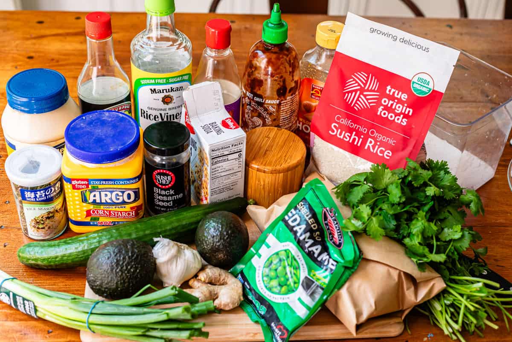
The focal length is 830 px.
How far away does the corn starch container located at (103, 171) sit from the point where this was shot? [mm]
932

How far away does the brown paper wrapped package sit from the point where this was shot? [mm]
888

How far away does the white cardboard carton sit from the point where this was shot? [mm]
947

